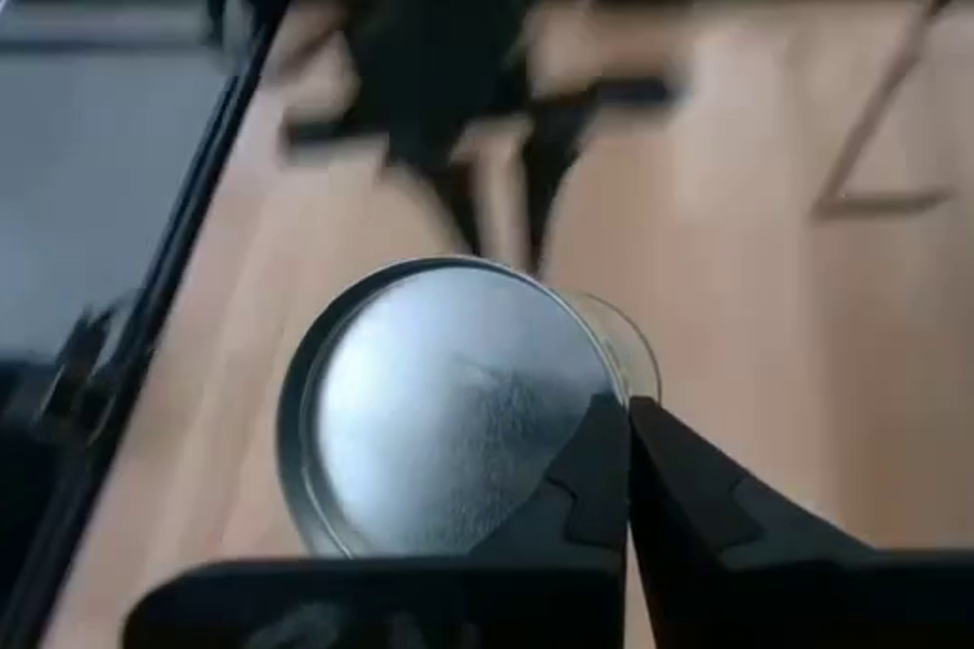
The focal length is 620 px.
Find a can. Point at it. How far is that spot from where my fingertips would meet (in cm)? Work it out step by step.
Where the fingertips would meet: pixel (629, 427), depth ≈ 10.9 cm
Can: pixel (450, 367), depth ≈ 11.8 cm
Forward = object depth − fingertip depth = 11.8 − 10.9 = 0.9 cm
Right of the fingertips ≈ -3.3 cm
Down from the fingertips ≈ -1.0 cm
Distance = √(forward² + right² + down²) = √(0.9² + (-3.3)² + (-1.0)²) = 3.6 cm
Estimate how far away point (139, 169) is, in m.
0.521
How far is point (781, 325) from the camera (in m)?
0.417
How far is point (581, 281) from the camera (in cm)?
44.3
